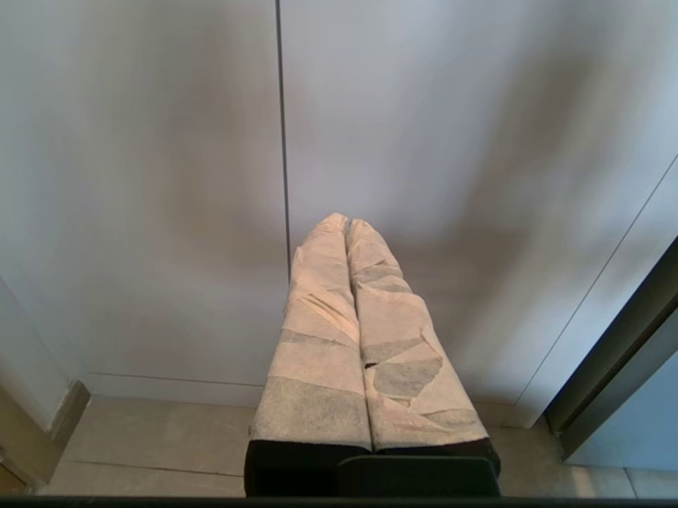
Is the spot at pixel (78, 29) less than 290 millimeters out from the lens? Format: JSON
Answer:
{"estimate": false}
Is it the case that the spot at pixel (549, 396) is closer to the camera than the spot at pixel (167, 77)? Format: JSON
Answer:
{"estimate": false}
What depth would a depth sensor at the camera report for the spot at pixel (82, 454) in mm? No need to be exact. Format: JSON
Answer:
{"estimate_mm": 990}
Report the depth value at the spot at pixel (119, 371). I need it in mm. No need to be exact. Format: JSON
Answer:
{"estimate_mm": 982}
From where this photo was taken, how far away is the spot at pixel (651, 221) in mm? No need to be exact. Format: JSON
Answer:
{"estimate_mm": 646}
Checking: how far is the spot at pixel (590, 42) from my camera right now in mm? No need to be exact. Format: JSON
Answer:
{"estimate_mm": 477}
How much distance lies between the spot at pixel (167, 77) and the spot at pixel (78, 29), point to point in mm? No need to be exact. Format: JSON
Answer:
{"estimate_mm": 98}
